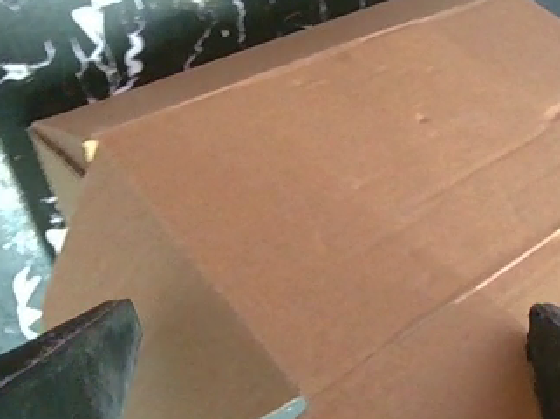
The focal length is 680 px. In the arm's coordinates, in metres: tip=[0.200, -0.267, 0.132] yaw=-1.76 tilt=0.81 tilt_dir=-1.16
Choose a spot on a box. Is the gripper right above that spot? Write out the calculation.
Box: pixel (335, 213)
Spot straight below the gripper: (327, 312)
Error right in the image ≈ 0.016 m
Error up in the image ≈ 0.013 m
Image right, in the arm's axes = (cos(yaw), sin(yaw)) = (cos(-1.76), sin(-1.76)) = (-0.188, -0.982)
Image up, in the arm's axes = (-sin(yaw), cos(yaw)) = (0.982, -0.188)
Move = error right * image right + error up * image up = 0.016 * (-0.188, -0.982) + 0.013 * (0.982, -0.188) = (0.010, -0.018) m
Target = tip + move = (0.200, -0.267) + (0.010, -0.018) = (0.210, -0.285) m
Length of the move = sqrt(0.010^2 + (-0.018)^2) = 0.021 m
Lined up (within 0.02 m)? 0.021 >= 0.02, so no
